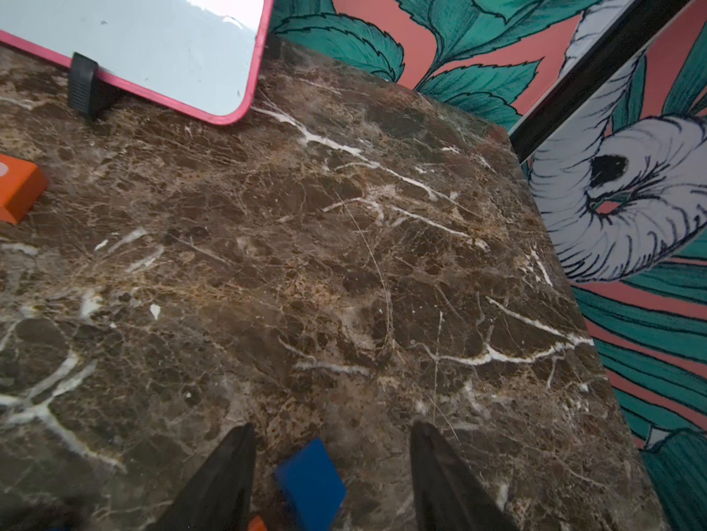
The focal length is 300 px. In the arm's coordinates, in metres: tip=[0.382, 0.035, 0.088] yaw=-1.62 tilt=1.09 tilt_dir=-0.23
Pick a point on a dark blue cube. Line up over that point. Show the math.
Dark blue cube: at (312, 474)
Where the gripper would land: (283, 458)
Gap right in the picture ≈ 0.013 m
Gap up in the picture ≈ -0.006 m
Picture right, in the arm's axes = (cos(yaw), sin(yaw)) = (cos(-1.62), sin(-1.62)) = (-0.049, -0.999)
Picture up, in the arm's axes = (-sin(yaw), cos(yaw)) = (0.999, -0.049)
Move = gap right × picture right + gap up × picture up = 0.013 × (-0.049, -0.999) + (-0.006) × (0.999, -0.049) = (-0.007, -0.013) m
Target = tip + move = (0.382, 0.035) + (-0.007, -0.013) = (0.375, 0.022) m
Length of the move = √((-0.007)² + (-0.013)²) = 0.015 m
Lined up before moving (within 0.02 m)? 0.015 < 0.02, so yes
